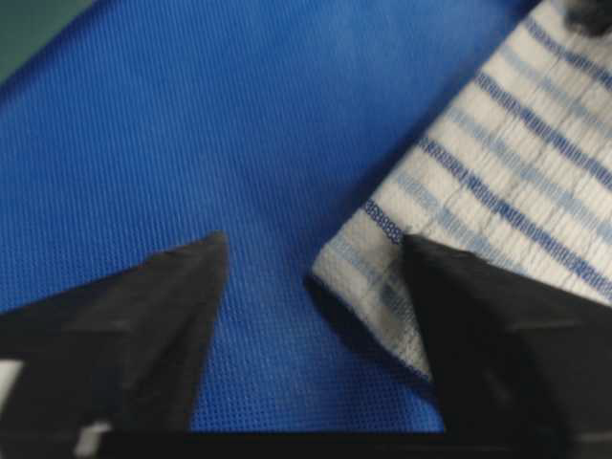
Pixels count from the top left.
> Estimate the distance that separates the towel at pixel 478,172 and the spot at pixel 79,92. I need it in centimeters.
11.9 cm
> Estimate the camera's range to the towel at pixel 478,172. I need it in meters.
0.174 m
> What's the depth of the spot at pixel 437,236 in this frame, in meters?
0.168 m
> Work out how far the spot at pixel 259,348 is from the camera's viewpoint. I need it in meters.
0.163 m
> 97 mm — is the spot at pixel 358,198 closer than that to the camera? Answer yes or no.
No
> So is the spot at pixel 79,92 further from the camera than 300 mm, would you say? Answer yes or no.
No
